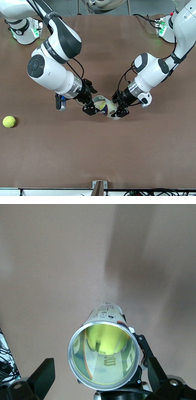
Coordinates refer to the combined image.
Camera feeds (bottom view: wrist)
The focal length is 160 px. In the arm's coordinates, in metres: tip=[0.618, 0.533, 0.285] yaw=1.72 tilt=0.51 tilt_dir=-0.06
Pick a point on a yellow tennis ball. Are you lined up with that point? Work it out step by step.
Yellow tennis ball: pixel (105, 338)
Spot straight below the gripper: (109, 315)
Gap right in the picture ~ -0.008 m
Gap up in the picture ~ -0.049 m
Picture right, in the arm's axes = (cos(yaw), sin(yaw)) = (cos(1.72), sin(1.72)) = (-0.149, 0.989)
Picture up, in the arm's axes = (-sin(yaw), cos(yaw)) = (-0.989, -0.149)
Move = gap right * picture right + gap up * picture up = -0.008 * (-0.149, 0.989) + (-0.049) * (-0.989, -0.149) = (0.050, -0.001) m
Target = tip + move = (0.618, 0.533) + (0.050, -0.001) = (0.668, 0.532) m
Length of the move = sqrt(0.050**2 + (-0.001)**2) = 0.050 m
Lined up (within 0.02 m)? 0.050 >= 0.02, so no
